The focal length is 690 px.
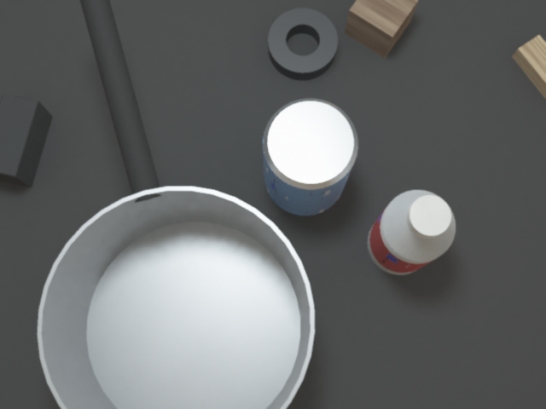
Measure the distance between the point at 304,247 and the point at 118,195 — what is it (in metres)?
0.178

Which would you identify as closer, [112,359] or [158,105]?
[112,359]

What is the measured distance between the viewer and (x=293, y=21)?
2.145 ft

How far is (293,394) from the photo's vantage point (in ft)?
1.603

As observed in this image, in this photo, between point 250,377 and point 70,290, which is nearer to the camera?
point 70,290

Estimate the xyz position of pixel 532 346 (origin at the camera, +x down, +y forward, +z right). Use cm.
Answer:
(12.5, 60.8, 22.8)

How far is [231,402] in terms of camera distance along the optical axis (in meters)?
0.594

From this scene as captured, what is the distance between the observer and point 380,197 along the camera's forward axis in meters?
0.637

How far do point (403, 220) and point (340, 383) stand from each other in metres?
0.170

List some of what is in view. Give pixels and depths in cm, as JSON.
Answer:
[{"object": "pot", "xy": [171, 286], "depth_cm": 61.6}]

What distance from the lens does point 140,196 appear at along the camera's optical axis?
1.705 ft

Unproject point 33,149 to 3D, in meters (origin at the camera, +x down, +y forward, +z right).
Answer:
(-0.050, 0.625, -0.216)

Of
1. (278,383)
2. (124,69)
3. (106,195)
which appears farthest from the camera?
(106,195)

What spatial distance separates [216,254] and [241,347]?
8.5cm

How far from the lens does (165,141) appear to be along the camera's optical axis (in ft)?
2.128

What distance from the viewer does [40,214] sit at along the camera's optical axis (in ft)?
2.080

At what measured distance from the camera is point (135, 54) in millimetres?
667

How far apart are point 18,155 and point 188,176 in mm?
150
